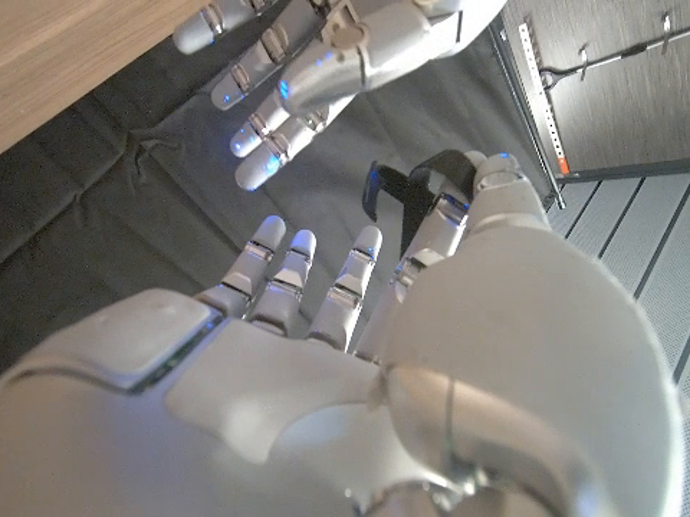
depth reading for point <394, 42> (centimeters):
13.1
which nearer point <407, 405> vs point <135, 183>:
point <407, 405>
camera-to-point <653, 214> distance (centimeters):
138.8
point <311, 157> camera depth (centimeters):
63.2
depth of point <590, 190> (centimeters):
166.8
